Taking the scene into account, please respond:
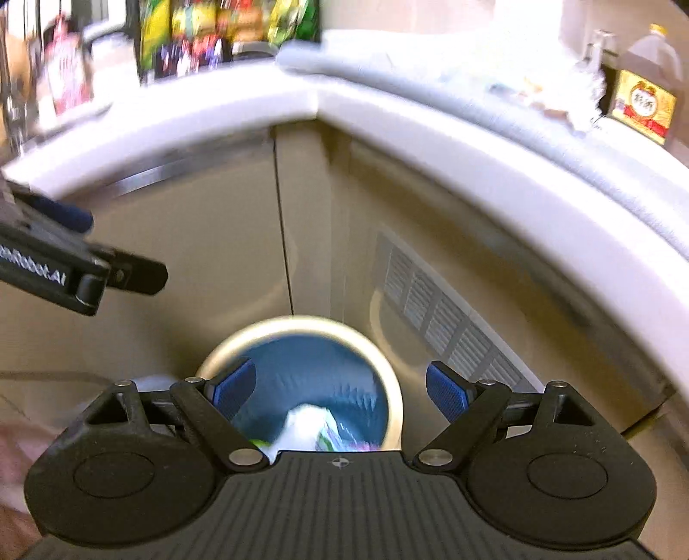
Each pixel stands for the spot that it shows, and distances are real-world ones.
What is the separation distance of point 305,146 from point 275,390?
0.393 meters

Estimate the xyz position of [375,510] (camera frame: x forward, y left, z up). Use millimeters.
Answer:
(43, -5, -36)

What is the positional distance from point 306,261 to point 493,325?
0.275m

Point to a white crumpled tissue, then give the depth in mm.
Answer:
(302, 427), 536 mm

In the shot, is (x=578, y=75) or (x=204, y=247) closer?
(x=578, y=75)

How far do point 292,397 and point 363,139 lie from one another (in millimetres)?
453

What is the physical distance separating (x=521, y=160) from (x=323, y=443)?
1.696 feet

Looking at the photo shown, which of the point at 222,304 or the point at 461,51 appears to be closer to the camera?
the point at 461,51

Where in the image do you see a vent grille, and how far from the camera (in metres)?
(448,310), 0.282 metres

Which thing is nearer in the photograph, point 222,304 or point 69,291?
point 69,291

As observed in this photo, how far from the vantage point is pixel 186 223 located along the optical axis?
0.312 meters

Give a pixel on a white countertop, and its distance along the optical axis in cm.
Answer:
(474, 129), 17.9 cm

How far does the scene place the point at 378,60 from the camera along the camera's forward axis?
377 millimetres

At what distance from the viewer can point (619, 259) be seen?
111 millimetres

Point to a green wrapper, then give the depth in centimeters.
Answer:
(334, 433), 53.5 centimeters

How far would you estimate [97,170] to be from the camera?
21.3 cm

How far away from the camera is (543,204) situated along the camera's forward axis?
143 millimetres

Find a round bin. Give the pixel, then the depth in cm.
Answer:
(316,366), 50.2 cm

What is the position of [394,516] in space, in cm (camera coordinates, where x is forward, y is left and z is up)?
(4.1, -0.8, -3.6)

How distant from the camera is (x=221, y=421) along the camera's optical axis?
2.68 inches

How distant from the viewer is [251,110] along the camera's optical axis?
26.5cm

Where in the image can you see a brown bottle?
(646, 86)

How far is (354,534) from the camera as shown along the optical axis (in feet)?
0.123
